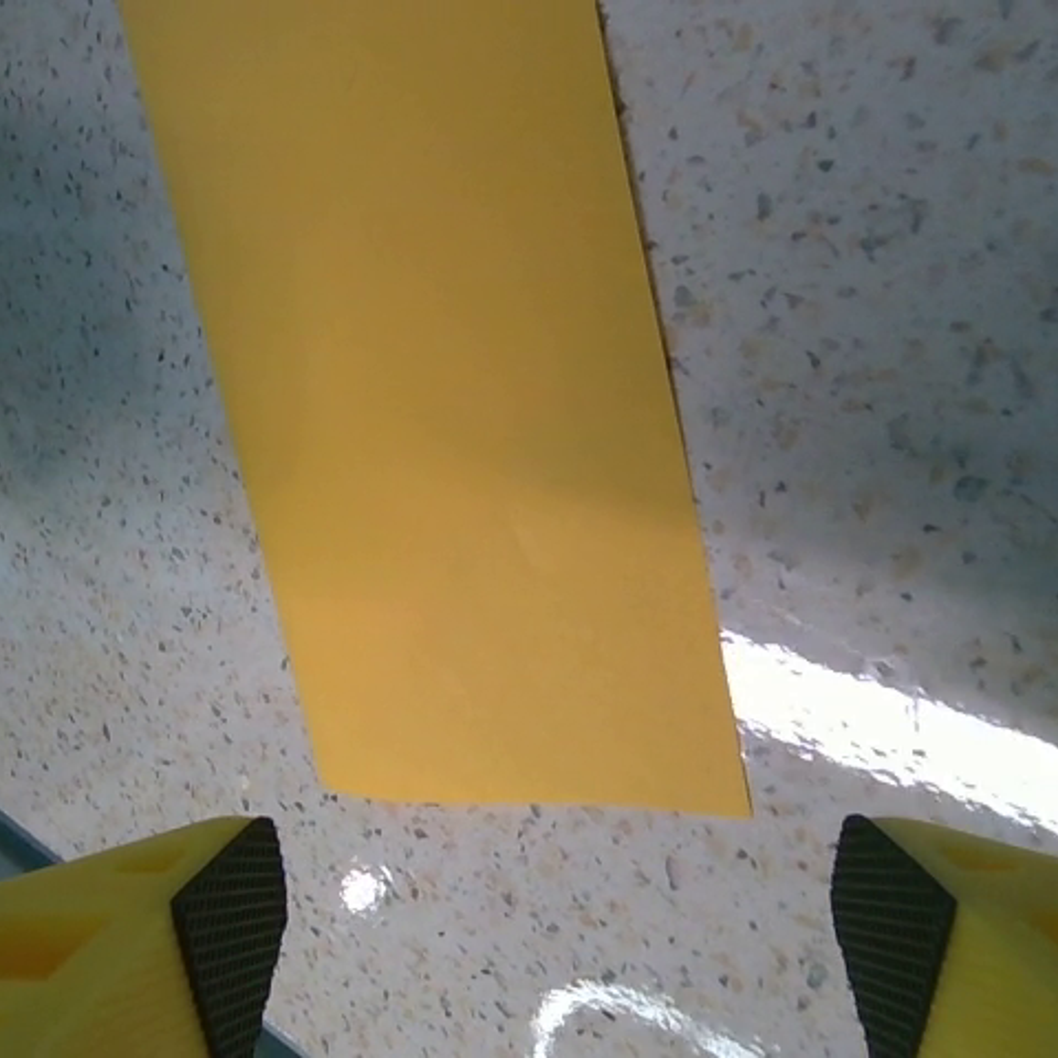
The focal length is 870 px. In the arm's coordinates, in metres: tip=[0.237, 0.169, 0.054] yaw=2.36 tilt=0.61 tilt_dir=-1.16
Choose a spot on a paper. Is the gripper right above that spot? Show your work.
Paper: pixel (397, 170)
Spot straight below the gripper: (728, 697)
Offset right in the picture ~ -0.061 m
Offset up in the picture ~ 0.081 m
Picture right, in the arm's axes = (cos(yaw), sin(yaw)) = (cos(2.36), sin(2.36)) = (-0.710, 0.704)
Picture up, in the arm's axes = (-sin(yaw), cos(yaw)) = (-0.704, -0.710)
Move = offset right * picture right + offset up * picture up = -0.061 * (-0.710, 0.704) + 0.081 * (-0.704, -0.710) = (-0.014, -0.100) m
Goal = tip + move = (0.237, 0.169) + (-0.014, -0.100) = (0.223, 0.069) m
Length of the move = sqrt((-0.014)**2 + (-0.100)**2) = 0.101 m
Lined up (within 0.02 m)? 0.101 >= 0.02, so no
